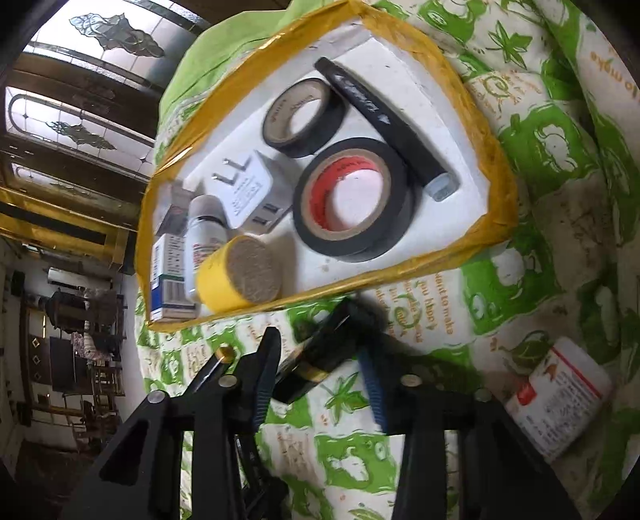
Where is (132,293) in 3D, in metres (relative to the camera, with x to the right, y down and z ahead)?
(-2.121, 0.273, 2.204)

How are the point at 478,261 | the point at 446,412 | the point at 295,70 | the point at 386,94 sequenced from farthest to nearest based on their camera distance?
the point at 295,70 > the point at 386,94 > the point at 478,261 > the point at 446,412

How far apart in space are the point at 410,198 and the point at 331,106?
0.079 metres

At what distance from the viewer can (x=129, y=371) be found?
209.5cm

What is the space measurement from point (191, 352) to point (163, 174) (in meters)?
0.210

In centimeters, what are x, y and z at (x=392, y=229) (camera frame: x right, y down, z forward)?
(3.0, -1.6, 9.7)

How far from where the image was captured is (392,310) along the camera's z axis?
0.328ft

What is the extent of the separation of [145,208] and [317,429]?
0.930 ft

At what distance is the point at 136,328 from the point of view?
0.814 feet

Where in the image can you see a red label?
(556, 396)

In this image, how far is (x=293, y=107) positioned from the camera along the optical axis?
15.4 cm

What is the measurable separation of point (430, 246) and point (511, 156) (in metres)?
0.059

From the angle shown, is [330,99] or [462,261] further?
[330,99]

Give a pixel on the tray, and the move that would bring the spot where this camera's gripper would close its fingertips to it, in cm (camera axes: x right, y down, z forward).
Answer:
(496,192), offset (4.8, -5.8, -7.6)

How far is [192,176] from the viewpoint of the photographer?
25.0 cm

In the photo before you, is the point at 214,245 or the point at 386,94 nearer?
the point at 386,94

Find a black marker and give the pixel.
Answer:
[384,120]

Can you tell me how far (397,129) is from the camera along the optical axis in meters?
0.096

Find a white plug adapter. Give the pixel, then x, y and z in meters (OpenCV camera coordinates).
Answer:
(248, 192), at (-0.042, -0.045, 0.137)

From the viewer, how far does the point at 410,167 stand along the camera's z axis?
0.095 m

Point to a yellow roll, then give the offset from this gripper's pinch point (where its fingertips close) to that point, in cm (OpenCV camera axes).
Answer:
(240, 276), offset (-4.0, -3.3, -1.1)

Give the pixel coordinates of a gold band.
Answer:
[315, 371]

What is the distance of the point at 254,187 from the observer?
5.31 inches
